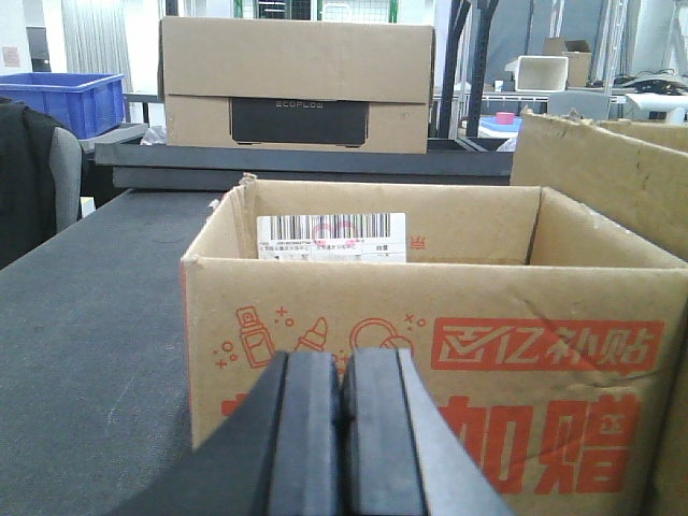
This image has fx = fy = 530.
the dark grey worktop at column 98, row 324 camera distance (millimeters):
489
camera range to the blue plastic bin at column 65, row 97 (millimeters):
1438
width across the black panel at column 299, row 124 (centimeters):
7
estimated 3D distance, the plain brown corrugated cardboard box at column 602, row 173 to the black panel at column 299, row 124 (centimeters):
67
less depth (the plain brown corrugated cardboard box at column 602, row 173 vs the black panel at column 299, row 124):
plain brown corrugated cardboard box
